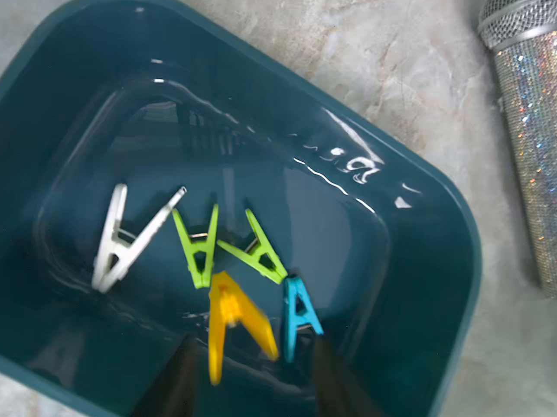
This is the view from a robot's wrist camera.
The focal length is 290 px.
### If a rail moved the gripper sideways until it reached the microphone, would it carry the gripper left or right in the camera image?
right

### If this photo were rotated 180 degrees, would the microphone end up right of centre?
no

